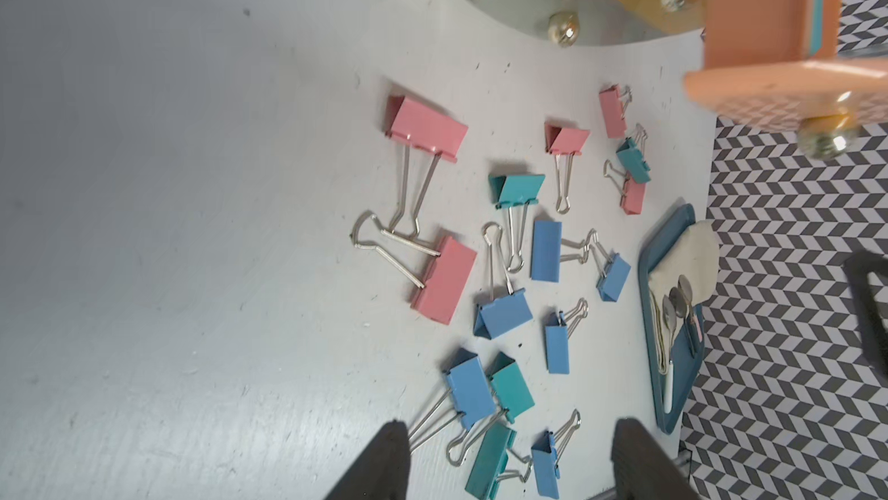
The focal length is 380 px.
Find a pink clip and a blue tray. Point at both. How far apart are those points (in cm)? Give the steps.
Pink clip: at (421, 127), depth ≈ 24.2 cm
Blue tray: at (659, 243), depth ≈ 58.3 cm
Offset across the image ≈ 31.9 cm
Depth offset = 58.3 - 24.2 = 34.1 cm
Straight-line distance = sqrt(offset across the image^2 + depth offset^2) = sqrt(31.9^2 + 34.1^2) = 46.7 cm
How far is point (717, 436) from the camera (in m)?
0.73
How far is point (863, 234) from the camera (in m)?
0.66
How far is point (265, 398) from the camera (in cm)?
19.3
